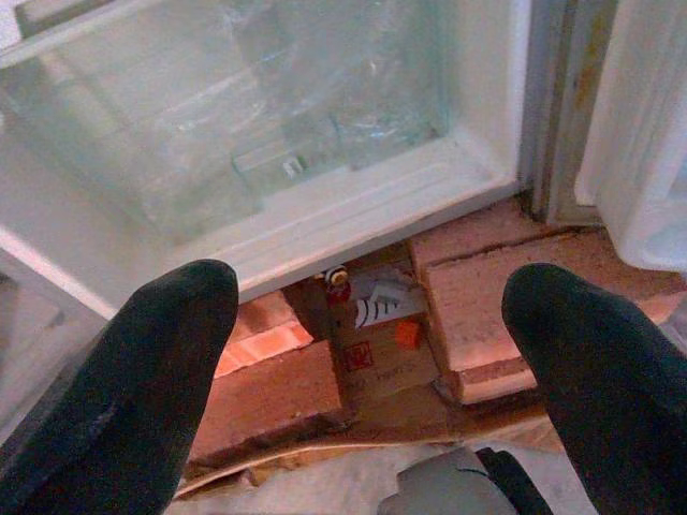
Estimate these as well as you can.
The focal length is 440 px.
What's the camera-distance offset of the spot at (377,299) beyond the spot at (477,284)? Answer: 9 inches
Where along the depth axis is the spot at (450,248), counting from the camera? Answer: 17 inches
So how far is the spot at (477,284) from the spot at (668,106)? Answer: 9 inches
